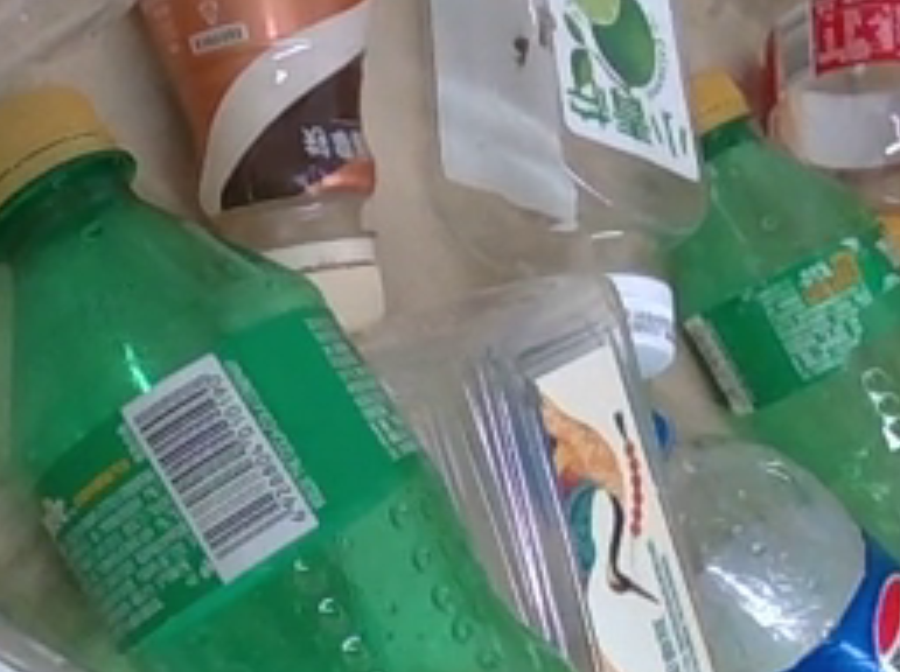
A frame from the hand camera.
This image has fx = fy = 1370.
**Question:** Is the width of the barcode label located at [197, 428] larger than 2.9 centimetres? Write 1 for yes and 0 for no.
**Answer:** 0

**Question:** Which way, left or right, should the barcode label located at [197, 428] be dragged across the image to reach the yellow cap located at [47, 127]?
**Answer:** Left.

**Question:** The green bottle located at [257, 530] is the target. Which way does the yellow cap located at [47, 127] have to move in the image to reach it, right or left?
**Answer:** Right.

